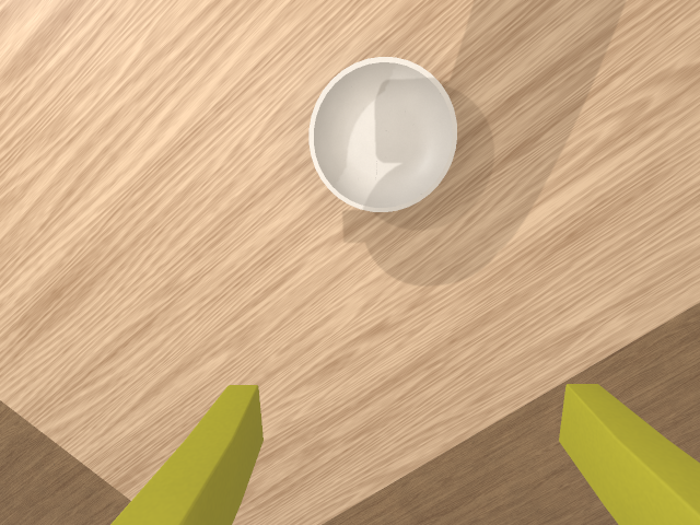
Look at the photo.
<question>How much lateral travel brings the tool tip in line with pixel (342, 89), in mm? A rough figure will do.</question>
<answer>Left: 24 mm.</answer>
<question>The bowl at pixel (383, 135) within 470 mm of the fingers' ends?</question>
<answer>Yes.</answer>
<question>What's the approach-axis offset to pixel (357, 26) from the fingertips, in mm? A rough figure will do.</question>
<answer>195 mm.</answer>
